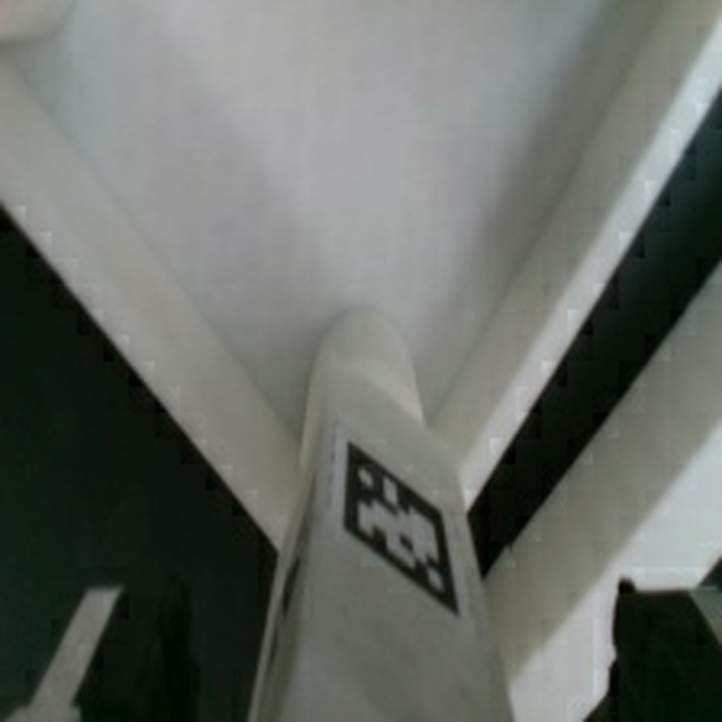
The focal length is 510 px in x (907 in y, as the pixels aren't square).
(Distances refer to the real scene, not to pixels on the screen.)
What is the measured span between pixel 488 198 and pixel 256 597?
104 mm

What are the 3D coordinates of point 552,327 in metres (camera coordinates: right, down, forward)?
(0.046, -0.004, 0.126)

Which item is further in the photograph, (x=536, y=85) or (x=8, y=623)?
(x=8, y=623)

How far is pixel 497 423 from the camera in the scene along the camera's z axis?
0.132 m

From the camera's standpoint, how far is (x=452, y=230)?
0.484 feet

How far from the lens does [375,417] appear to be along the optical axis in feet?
0.354

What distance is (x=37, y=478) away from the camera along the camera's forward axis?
6.31 inches

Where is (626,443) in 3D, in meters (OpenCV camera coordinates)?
(0.079, 0.015, 0.154)

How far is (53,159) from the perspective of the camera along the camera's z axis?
0.132 meters

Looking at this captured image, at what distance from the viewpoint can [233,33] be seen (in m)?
0.135

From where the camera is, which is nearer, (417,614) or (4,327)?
(417,614)

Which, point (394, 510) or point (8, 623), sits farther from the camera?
point (8, 623)

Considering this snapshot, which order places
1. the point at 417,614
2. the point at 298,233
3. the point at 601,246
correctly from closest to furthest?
1. the point at 417,614
2. the point at 601,246
3. the point at 298,233

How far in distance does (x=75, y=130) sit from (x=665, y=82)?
15.5 centimetres

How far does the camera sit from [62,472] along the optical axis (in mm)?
160

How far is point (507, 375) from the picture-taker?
0.134 meters

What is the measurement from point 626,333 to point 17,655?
0.209 metres

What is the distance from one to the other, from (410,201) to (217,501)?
0.081 metres

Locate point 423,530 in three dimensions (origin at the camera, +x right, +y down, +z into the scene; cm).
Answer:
(1.0, 1.7, 8.9)

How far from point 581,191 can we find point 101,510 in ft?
0.507

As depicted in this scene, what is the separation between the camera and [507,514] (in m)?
0.168

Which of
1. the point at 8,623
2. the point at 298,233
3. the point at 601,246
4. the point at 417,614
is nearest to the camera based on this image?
the point at 417,614

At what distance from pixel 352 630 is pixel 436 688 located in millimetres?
12
